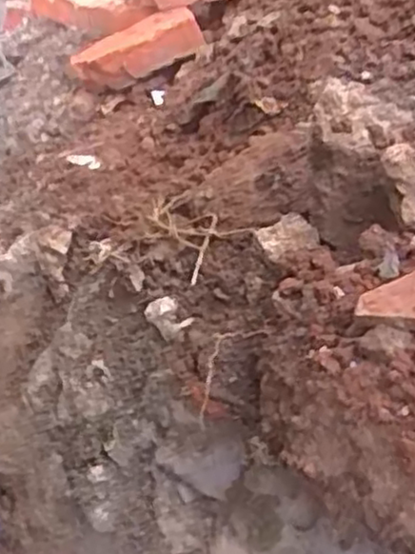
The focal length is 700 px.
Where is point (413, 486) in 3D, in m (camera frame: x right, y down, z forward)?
(0.092, 0.094, 0.312)

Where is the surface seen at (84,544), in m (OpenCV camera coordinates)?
(-0.096, 0.208, 0.536)

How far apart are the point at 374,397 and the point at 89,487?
0.938ft

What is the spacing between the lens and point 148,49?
0.809 m

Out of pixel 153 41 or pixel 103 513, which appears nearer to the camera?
pixel 103 513

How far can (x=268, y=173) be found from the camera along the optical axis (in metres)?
0.562

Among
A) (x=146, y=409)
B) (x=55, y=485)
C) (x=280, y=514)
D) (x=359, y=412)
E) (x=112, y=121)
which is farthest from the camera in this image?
(x=112, y=121)

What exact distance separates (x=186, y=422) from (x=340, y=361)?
153mm

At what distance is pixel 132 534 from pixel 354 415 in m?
0.244

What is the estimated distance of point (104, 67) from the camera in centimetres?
82.4

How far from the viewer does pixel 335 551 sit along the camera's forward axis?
15.82 inches

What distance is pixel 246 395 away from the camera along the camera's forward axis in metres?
0.450

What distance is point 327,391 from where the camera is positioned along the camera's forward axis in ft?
1.183

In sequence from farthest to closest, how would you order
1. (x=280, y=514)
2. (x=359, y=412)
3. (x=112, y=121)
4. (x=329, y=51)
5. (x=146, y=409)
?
(x=112, y=121) → (x=329, y=51) → (x=146, y=409) → (x=280, y=514) → (x=359, y=412)

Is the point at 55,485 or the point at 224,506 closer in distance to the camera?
the point at 224,506

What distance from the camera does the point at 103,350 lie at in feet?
1.882

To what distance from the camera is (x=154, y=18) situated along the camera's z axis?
82.6cm

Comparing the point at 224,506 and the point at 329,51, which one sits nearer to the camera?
the point at 224,506

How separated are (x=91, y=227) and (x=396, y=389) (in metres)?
0.422

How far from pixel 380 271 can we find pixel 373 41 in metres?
0.355

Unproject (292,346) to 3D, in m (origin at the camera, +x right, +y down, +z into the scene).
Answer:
(0.048, 0.040, 0.399)

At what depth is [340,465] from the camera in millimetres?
345

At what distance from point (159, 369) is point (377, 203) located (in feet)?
0.631
